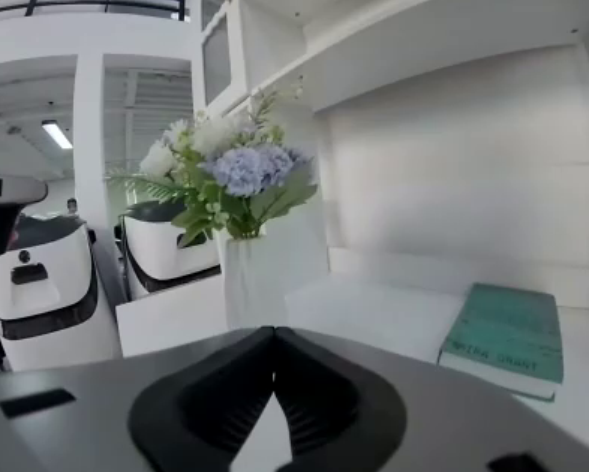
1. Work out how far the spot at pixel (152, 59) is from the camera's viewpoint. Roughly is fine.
Around 1.34 m.
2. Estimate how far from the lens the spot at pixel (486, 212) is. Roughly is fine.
Around 0.40 m.
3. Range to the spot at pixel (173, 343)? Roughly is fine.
Around 0.38 m.
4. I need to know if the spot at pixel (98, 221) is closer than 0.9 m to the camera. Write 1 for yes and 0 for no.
0
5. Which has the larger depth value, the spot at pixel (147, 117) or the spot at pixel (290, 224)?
The spot at pixel (147, 117).
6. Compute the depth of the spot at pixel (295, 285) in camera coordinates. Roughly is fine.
Around 0.60 m.
